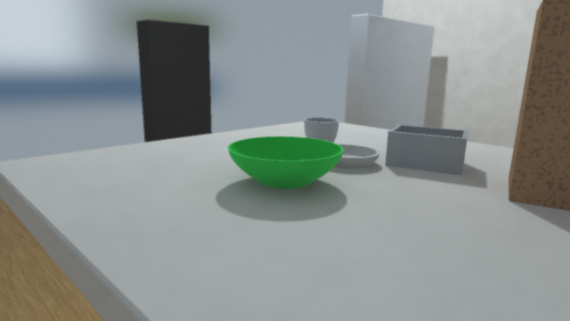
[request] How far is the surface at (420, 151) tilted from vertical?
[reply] about 0 degrees
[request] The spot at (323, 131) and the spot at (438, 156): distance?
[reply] about 6 inches
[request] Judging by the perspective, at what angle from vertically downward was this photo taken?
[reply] about 76 degrees
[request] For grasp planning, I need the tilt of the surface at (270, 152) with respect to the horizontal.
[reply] about 49 degrees
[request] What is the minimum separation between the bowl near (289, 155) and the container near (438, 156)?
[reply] about 3 inches
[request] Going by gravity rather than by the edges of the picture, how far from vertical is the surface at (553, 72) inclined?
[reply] about 0 degrees
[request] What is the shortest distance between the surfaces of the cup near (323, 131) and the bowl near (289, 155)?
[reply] about 4 inches
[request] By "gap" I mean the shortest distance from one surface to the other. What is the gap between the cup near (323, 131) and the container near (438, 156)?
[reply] about 3 inches
